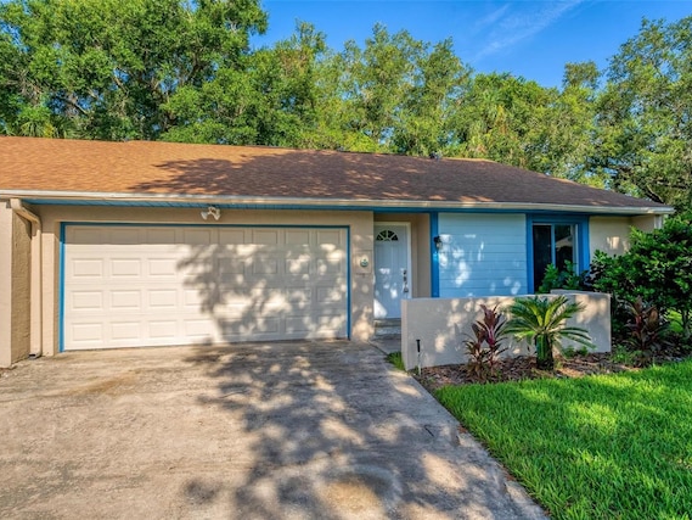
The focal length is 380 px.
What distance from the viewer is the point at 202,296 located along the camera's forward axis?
6.89 meters

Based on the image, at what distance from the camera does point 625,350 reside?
19.8 ft

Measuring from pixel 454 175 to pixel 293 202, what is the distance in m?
4.70

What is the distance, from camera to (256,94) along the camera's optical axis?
15.5m

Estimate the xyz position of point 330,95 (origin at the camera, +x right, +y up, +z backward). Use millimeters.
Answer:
(-942, 9614, -22126)

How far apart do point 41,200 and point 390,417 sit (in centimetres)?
601

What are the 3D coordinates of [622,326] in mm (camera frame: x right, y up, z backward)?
(4685, -1136, -6513)

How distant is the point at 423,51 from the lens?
80.7 ft

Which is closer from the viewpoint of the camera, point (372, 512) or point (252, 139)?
point (372, 512)

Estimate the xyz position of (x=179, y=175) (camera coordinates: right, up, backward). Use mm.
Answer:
(-3145, 1583, -7072)

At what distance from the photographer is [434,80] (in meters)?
24.2

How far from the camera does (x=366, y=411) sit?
407 cm

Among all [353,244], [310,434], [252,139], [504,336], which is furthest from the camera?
[252,139]

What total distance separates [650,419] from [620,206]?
233 inches

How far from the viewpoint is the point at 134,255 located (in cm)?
665

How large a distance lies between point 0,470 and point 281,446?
2253mm

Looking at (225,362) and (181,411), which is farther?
(225,362)

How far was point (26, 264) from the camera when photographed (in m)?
5.87

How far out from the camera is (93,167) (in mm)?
7057

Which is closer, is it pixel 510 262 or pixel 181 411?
pixel 181 411

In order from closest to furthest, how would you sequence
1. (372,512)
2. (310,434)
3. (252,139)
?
1. (372,512)
2. (310,434)
3. (252,139)

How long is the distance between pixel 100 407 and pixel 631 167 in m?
22.1

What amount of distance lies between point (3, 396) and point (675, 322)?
11.1 metres
